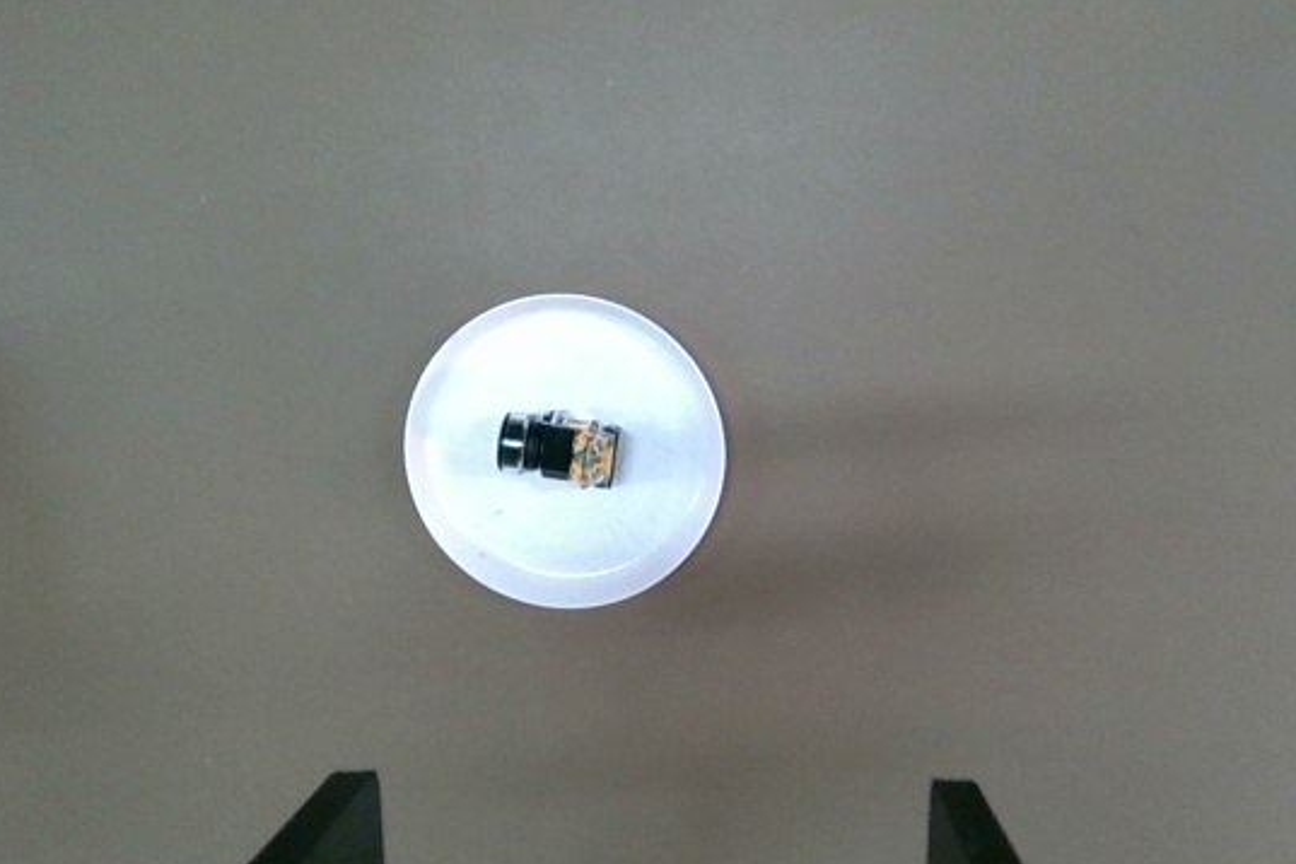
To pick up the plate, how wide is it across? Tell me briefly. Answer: For the plate, the width is 18.5cm.
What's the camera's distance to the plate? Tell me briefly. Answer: Relative to the camera, the plate sits at a depth of 56.2cm.
